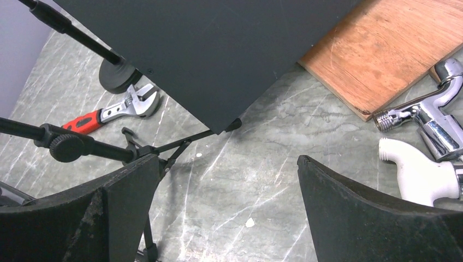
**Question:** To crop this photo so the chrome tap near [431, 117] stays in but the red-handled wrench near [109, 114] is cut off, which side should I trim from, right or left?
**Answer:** left

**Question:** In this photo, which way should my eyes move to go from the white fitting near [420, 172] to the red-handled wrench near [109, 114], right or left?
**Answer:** left

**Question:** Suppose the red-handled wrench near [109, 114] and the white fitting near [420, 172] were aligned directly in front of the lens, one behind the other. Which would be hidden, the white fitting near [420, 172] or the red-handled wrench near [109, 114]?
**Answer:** the red-handled wrench

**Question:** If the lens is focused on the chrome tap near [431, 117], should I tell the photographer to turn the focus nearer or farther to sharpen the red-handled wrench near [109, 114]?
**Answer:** farther

